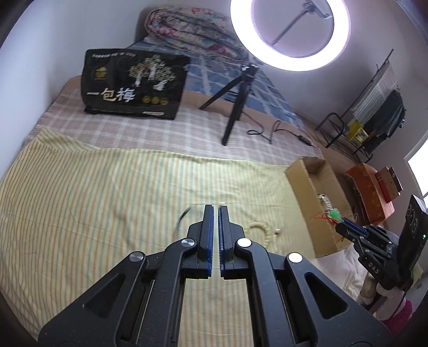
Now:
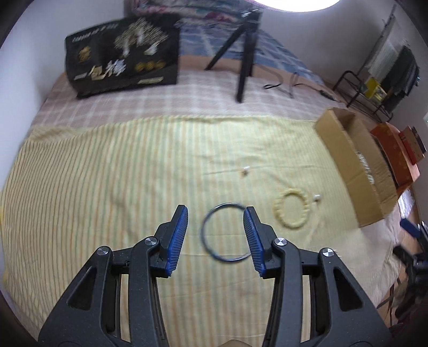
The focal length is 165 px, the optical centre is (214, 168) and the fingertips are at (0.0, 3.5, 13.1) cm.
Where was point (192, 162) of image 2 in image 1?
[181, 194]
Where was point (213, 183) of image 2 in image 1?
[195, 212]
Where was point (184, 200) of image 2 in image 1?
[173, 223]
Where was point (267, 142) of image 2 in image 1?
[242, 183]
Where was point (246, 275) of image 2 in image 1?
[215, 283]
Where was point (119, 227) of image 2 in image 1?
[120, 237]
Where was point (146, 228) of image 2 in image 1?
[142, 240]
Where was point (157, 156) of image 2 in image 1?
[154, 185]
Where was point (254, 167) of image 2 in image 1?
[228, 203]
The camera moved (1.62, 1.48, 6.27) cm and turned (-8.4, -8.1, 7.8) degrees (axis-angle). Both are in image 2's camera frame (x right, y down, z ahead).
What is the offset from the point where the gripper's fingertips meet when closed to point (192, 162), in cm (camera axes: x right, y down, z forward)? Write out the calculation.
In image 1: (181, 194)
Lens distortion: small
Corrected for the turn = (181, 194) rotated by (8.4, 8.1, -7.8) degrees = (207, 172)
Parallax in x = 207 - 192 = 15 px
Pixels from centre = 207 - 214 = -7 px
Depth = (focal length × move right - pixels from centre × move ahead) / parallax = (165 × 1.62 - (-7) × 6.27) / 15 = (267.3 - (-43.89)) / 15 = 311.19 / 15 = 20.7 cm
Right of the camera = (x - centre x) × depth / focal length = (192 - 214) × 20.7 / 165 = -2.8 cm
Down from the camera = (y - centre y) × depth / focal length = (162 - 168) × 20.7 / 165 = -0.8 cm
Offset = (right, down, depth) - fingertips = (-2.8, -0.8, 20.7) - (0.0, 3.5, 13.1) = (-2.8, -4.3, 7.6) cm
Would the fingertips close on that exact spot? no
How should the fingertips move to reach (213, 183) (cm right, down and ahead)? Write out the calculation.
In image 1: (195, 212)
Lens distortion: small
Corrected for the turn = (195, 212) rotated by (8.4, 8.1, -7.8) degrees = (223, 187)
Parallax in x = 223 - 213 = 10 px
Pixels from centre = 223 - 214 = 9 px
Depth = (focal length × move right - pixels from centre × move ahead) / parallax = (165 × 1.62 - 9 × 6.27) / 10 = (267.3 - 56.43) / 10 = 210.87 / 10 = 21.1 cm
Right of the camera = (x - centre x) × depth / focal length = (213 - 214) × 21.1 / 165 = -0.1 cm
Down from the camera = (y - centre y) × depth / focal length = (183 - 168) × 21.1 / 165 = 1.9 cm
Offset = (right, down, depth) - fingertips = (-0.1, 1.9, 21.1) - (0.0, 3.5, 13.1) = (-0.1, -1.6, 8.0) cm
Would the fingertips close on that exact spot? no
